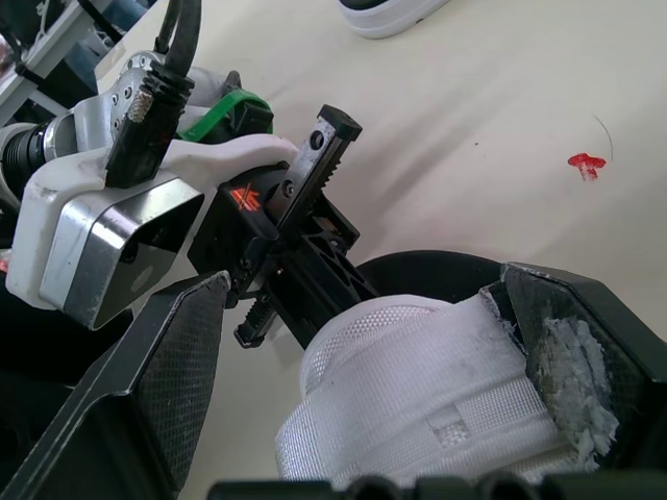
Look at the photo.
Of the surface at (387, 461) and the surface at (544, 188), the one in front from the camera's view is the surface at (387, 461).
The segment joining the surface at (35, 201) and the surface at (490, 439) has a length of 0.12 metres.
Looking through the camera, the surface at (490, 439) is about 0.08 metres away.
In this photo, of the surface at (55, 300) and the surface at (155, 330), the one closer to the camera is the surface at (155, 330).
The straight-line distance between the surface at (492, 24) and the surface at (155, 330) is 0.23 metres.
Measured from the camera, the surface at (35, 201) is 0.10 metres away.
